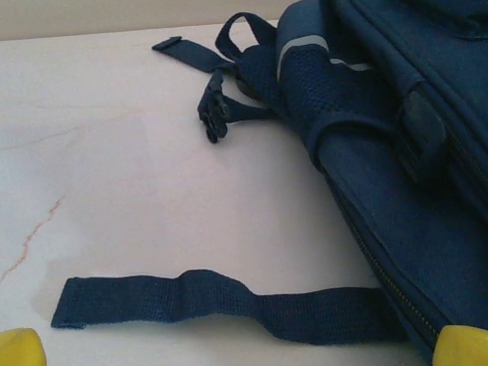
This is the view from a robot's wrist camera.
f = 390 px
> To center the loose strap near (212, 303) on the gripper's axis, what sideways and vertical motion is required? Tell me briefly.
Go 0.4 in to the left and 1.6 in down.
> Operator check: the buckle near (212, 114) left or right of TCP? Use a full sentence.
To bring the tool in line with the buckle near (212, 114), nudge it left.
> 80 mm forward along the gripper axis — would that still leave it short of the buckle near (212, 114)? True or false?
True
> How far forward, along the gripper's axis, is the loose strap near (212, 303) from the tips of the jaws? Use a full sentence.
To be level with the loose strap near (212, 303), the gripper must still advance 2.4 in.
